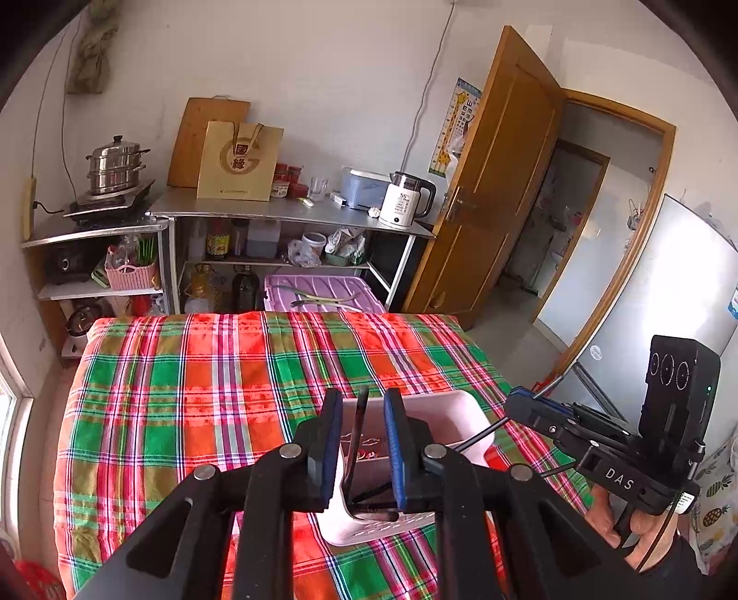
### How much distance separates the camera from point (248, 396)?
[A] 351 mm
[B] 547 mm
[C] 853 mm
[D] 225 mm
[A]

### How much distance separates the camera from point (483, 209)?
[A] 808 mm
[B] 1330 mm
[B]

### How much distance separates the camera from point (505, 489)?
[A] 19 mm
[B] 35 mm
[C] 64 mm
[C]

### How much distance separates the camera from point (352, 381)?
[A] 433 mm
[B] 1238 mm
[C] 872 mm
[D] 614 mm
[A]

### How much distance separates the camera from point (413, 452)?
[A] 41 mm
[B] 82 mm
[B]

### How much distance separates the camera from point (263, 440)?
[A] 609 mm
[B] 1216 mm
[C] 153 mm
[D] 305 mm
[D]

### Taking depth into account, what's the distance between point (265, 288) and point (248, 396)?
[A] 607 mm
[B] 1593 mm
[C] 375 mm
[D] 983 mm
[D]

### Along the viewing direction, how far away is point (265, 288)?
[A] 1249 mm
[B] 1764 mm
[A]

